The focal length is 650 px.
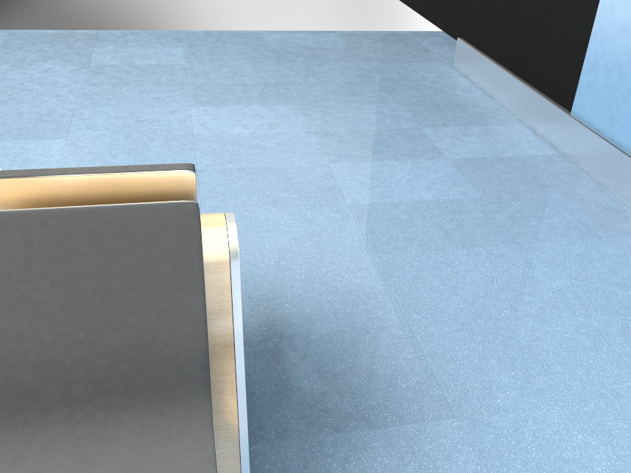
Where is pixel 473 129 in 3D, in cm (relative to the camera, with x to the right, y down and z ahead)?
(106, -72, 435)

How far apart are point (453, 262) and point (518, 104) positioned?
2092 mm

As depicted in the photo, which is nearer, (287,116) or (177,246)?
(177,246)

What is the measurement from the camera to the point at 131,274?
1.43 metres

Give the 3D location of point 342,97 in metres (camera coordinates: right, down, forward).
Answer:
(0.19, -1.02, 4.76)

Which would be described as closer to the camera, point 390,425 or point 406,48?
point 390,425

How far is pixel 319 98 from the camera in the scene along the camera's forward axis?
185 inches

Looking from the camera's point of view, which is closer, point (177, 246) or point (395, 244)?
point (177, 246)

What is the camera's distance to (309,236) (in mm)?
3062

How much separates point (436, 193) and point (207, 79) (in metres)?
2.27

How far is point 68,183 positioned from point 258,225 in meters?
1.61

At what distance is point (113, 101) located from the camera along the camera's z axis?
446 cm

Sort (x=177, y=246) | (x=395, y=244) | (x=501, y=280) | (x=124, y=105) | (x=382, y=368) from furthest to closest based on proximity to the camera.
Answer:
(x=124, y=105)
(x=395, y=244)
(x=501, y=280)
(x=382, y=368)
(x=177, y=246)

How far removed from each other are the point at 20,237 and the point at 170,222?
12.0 inches

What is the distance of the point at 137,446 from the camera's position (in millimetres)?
1497

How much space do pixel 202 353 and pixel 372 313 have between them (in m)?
1.19

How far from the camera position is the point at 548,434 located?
2080 mm

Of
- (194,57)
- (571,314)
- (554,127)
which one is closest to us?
(571,314)

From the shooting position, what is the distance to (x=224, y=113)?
4371mm

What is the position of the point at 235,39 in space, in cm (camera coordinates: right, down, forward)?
(-73, -181, 599)

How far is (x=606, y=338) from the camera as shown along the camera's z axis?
251cm

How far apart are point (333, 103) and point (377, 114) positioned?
0.35 meters

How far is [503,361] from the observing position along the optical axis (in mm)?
2369
